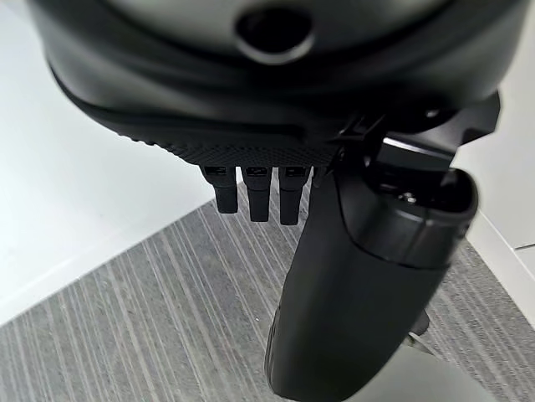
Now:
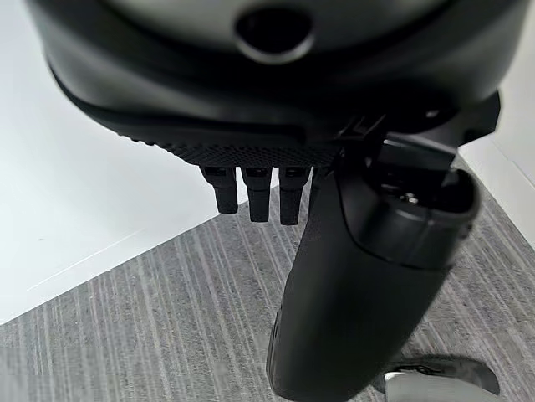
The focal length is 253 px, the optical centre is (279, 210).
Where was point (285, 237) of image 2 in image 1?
[249, 230]
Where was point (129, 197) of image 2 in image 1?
[93, 205]
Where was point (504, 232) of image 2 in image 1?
hidden
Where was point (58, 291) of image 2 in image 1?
[27, 304]
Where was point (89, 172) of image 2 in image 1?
[49, 185]
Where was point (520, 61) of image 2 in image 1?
hidden
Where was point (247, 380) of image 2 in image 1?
[224, 362]
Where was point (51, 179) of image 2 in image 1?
[12, 195]
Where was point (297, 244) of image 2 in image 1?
[260, 235]
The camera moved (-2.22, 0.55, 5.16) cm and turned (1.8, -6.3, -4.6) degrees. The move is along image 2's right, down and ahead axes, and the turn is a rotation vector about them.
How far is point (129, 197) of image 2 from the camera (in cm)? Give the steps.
In image 1: (93, 205)
Lens distortion: small
Without the rotation = (93, 205) rotated by (-1.8, 6.3, 4.6) degrees = (134, 200)
Disparity in x = 134 − 129 = 5 px, too small to triangulate
Estimated depth ≈ 47.8 cm
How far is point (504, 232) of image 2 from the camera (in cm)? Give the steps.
In image 1: hidden, so can't triangulate
Estimated depth ≈ 44.5 cm
